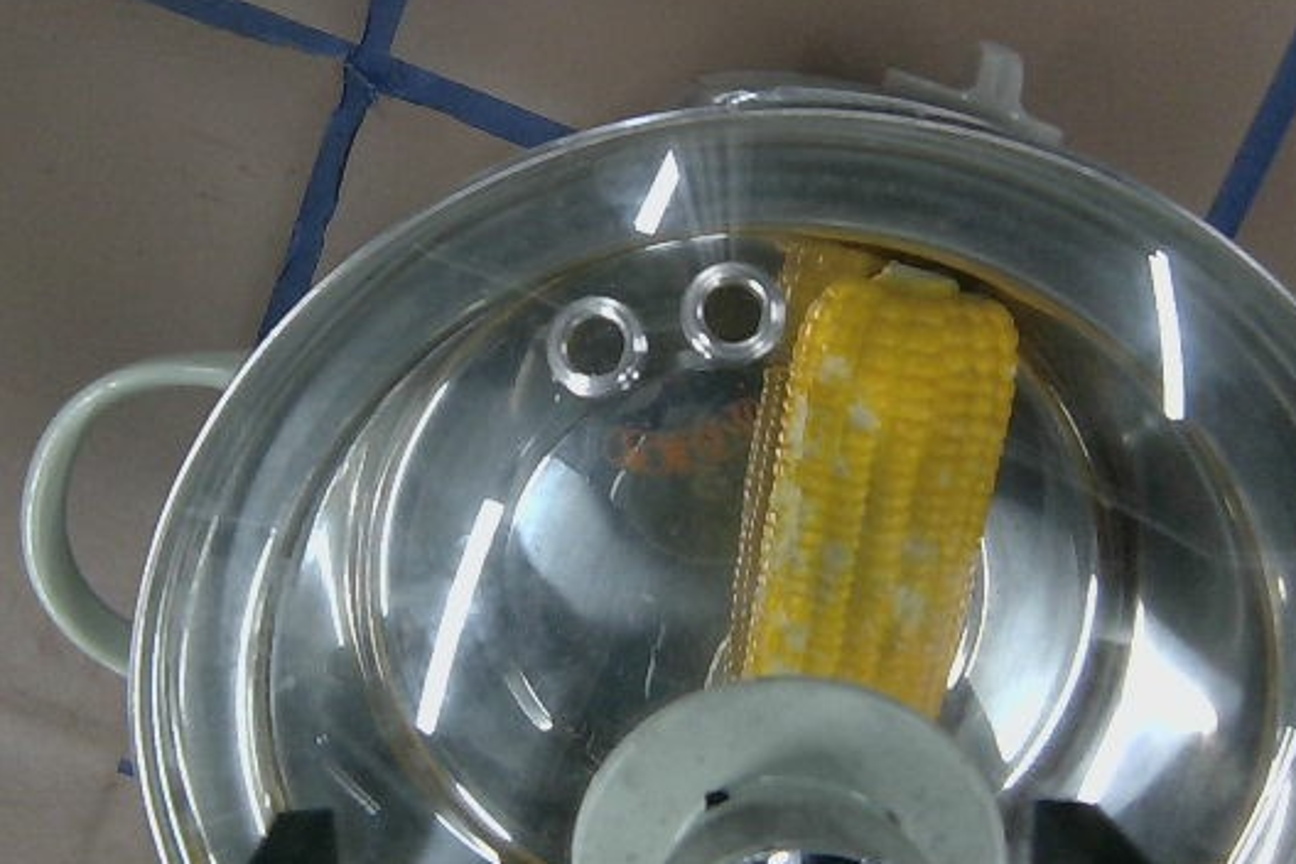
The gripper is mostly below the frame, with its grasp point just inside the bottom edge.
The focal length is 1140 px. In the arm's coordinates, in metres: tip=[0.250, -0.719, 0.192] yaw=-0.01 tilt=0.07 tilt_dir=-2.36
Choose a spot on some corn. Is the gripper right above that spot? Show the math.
Corn: pixel (867, 509)
Where the gripper would land: (672, 753)
Gap right in the image ≈ 0.044 m
Gap up in the image ≈ 0.023 m
Image right, in the arm's axes = (cos(yaw), sin(yaw)) = (cos(-0.01), sin(-0.01)) = (1.000, -0.010)
Image up, in the arm's axes = (-sin(yaw), cos(yaw)) = (0.010, 1.000)
Move = gap right × image right + gap up × image up = 0.044 × (1.000, -0.010) + 0.023 × (0.010, 1.000) = (0.044, 0.023) m
Target = tip + move = (0.250, -0.719) + (0.044, 0.023) = (0.294, -0.696) m
Distance to move = √(0.044² + 0.023²) = 0.050 m
Lined up (within 0.02 m)? 0.050 ≥ 0.02, so no
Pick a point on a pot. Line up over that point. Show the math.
Pot: pixel (443, 565)
Where the gripper would land: (672, 753)
Gap right in the image ≈ -0.059 m
Gap up in the image ≈ -0.005 m, after correcting for the viewing angle (in raw pixels, the point is above the landing spot)
Image right, in the arm's axes = (cos(yaw), sin(yaw)) = (cos(-0.01), sin(-0.01)) = (1.000, -0.010)
Image up, in the arm's axes = (-sin(yaw), cos(yaw)) = (0.010, 1.000)
Move = gap right × image right + gap up × image up = -0.059 × (1.000, -0.010) + (-0.005) × (0.010, 1.000) = (-0.059, -0.004) m
Target = tip + move = (0.250, -0.719) + (-0.059, -0.004) = (0.191, -0.723) m
Distance to move = √((-0.059)² + (-0.004)²) = 0.059 m
Lined up before moving (within 0.02 m)? 0.059 ≥ 0.02, so no
